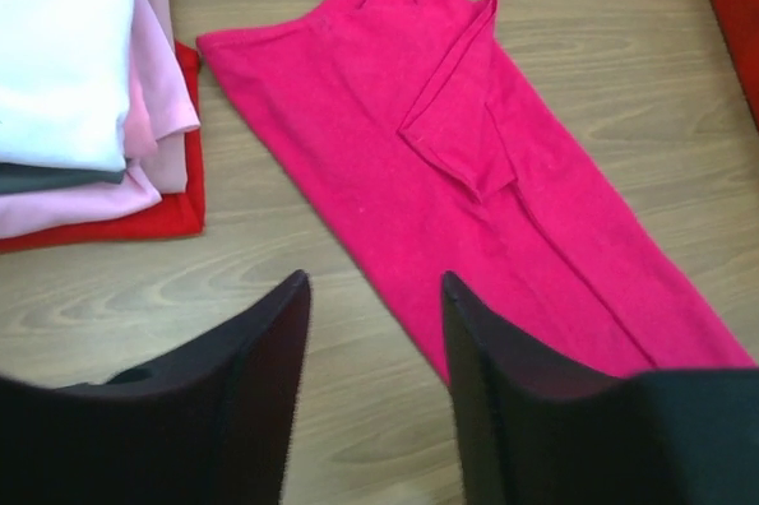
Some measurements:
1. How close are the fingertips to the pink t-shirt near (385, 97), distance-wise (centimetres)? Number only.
30.6
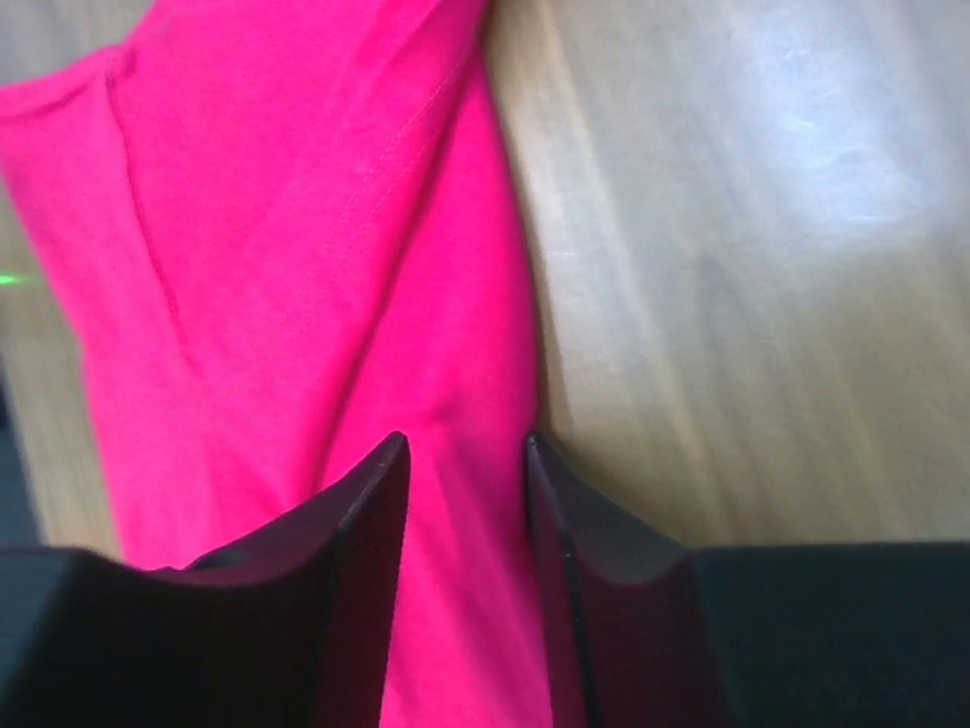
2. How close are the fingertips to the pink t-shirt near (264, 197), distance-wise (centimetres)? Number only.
10.8
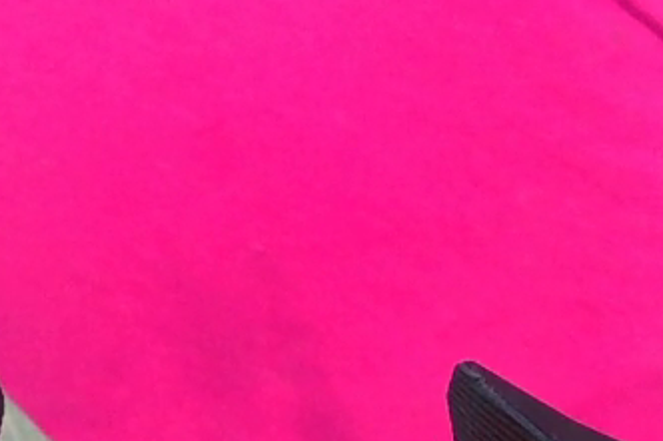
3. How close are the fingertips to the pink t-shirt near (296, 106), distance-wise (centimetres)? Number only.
18.3
